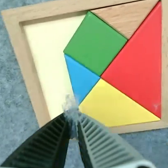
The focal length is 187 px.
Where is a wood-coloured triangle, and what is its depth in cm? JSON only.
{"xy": [129, 13], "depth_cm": 13.0}
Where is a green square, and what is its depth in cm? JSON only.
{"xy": [95, 45], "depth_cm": 13.9}
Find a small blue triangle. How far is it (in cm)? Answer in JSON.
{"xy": [81, 78], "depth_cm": 15.0}
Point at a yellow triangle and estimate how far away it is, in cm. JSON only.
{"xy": [116, 107], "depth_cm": 16.0}
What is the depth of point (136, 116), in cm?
16.4
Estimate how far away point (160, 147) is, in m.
0.187
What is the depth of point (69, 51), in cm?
14.1
